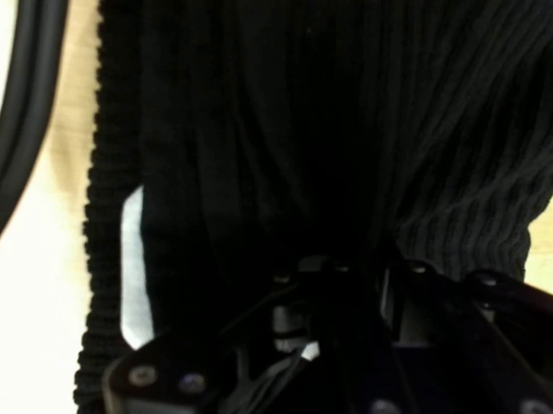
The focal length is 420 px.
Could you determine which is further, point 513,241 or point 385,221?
point 513,241

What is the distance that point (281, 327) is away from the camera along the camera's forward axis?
0.378 feet

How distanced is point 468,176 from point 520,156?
0.073 feet

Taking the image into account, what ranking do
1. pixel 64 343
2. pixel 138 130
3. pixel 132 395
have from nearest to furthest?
pixel 132 395
pixel 138 130
pixel 64 343

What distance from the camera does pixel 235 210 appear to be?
15.2cm

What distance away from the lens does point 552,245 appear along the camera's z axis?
0.222 m

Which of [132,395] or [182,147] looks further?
[182,147]

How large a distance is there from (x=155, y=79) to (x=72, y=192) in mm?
51

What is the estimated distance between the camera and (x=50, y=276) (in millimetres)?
161

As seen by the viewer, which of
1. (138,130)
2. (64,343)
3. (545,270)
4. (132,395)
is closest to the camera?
(132,395)

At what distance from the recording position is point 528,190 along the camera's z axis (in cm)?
17.3

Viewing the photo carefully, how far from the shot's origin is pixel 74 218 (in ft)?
0.514

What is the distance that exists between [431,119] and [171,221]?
102mm

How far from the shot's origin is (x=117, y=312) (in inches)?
6.36

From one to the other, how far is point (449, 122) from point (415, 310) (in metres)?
0.082

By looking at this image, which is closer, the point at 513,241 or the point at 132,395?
the point at 132,395

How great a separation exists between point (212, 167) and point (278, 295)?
5.5 cm

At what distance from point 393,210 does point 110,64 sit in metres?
0.111

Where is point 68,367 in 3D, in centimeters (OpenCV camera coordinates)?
(-8.6, 6.6, 17.5)

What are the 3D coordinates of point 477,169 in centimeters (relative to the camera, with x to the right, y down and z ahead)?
(7.7, -1.5, 16.1)

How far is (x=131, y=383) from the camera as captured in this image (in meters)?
0.082

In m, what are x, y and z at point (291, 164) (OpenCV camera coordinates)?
(0.005, -0.015, 0.152)

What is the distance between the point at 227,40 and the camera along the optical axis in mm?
140
